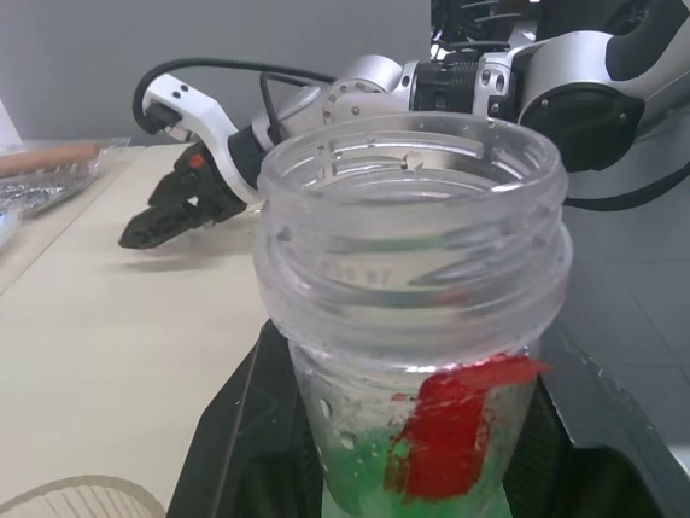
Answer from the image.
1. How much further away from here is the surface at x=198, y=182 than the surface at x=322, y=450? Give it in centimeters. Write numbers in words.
Thirty centimetres.
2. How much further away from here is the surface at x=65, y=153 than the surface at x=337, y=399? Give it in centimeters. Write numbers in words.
Forty-seven centimetres.
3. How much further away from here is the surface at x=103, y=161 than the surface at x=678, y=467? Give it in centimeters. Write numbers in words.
Forty-nine centimetres.
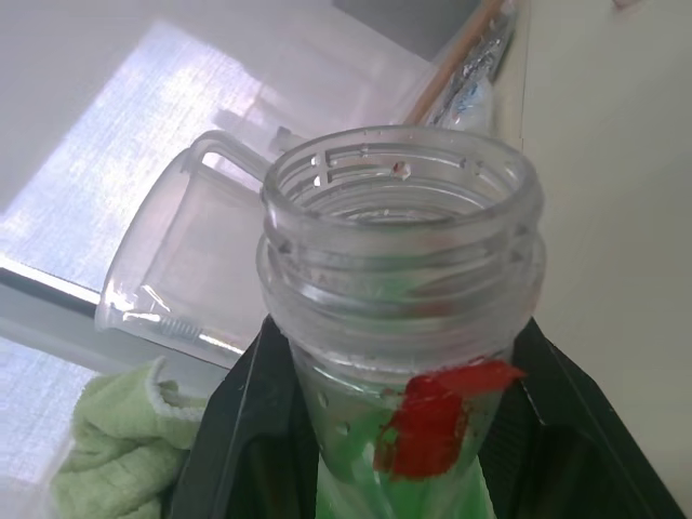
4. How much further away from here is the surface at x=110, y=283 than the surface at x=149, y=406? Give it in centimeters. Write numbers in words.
Eight centimetres.
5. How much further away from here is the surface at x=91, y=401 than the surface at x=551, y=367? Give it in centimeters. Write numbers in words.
Twenty-five centimetres.
